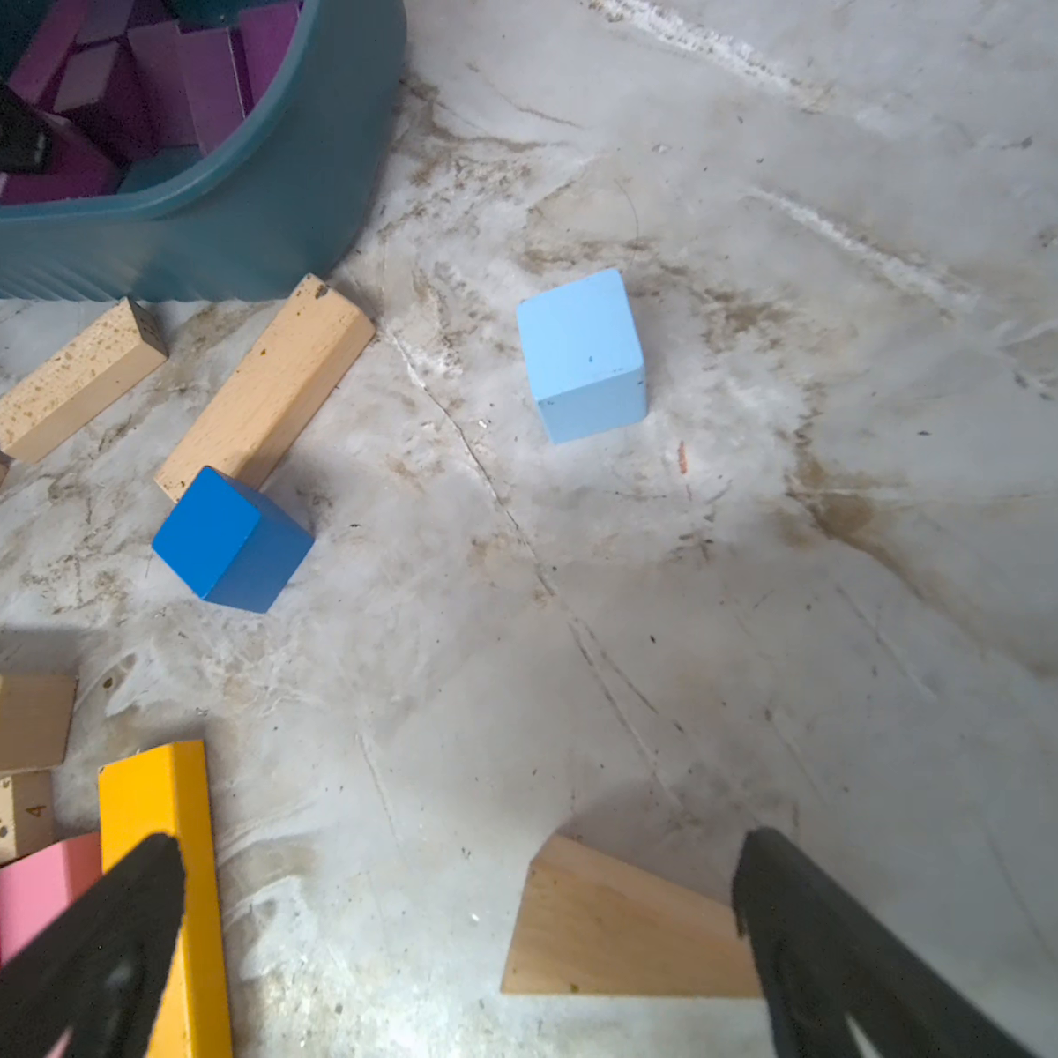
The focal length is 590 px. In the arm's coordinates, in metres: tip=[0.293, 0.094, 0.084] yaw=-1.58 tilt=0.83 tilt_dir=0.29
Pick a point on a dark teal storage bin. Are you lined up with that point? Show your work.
Dark teal storage bin: pixel (255, 218)
Spot straight below the gripper: (547, 813)
Error right in the image ≈ -0.076 m
Error up in the image ≈ 0.161 m
Image right, in the arm's axes = (cos(yaw), sin(yaw)) = (cos(-1.58), sin(-1.58)) = (-0.009, -1.000)
Image up, in the arm's axes = (-sin(yaw), cos(yaw)) = (1.000, -0.009)
Move = error right × image right + error up × image up = -0.076 × (-0.009, -1.000) + 0.161 × (1.000, -0.009) = (0.162, 0.075) m
Target = tip + move = (0.293, 0.094) + (0.162, 0.075) = (0.455, 0.169) m
Distance to move = √(0.162² + 0.075²) = 0.179 m
Lined up (within 0.02 m)? 0.179 ≥ 0.02, so no
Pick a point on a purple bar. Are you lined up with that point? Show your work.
Purple bar: pixel (101, 100)
Spot straight below the gripper: (547, 813)
Error right in the image ≈ -0.169 m
Error up in the image ≈ 0.252 m
Image right, in the arm's axes = (cos(yaw), sin(yaw)) = (cos(-1.58), sin(-1.58)) = (-0.009, -1.000)
Image up, in the arm's axes = (-sin(yaw), cos(yaw)) = (1.000, -0.009)
Move = error right × image right + error up × image up = -0.169 × (-0.009, -1.000) + 0.252 × (1.000, -0.009) = (0.254, 0.167) m
Target = tip + move = (0.293, 0.094) + (0.254, 0.167) = (0.547, 0.261) m
Distance to move = √(0.254² + 0.167²) = 0.304 m
Lined up (within 0.02 m)? 0.304 ≥ 0.02, so no
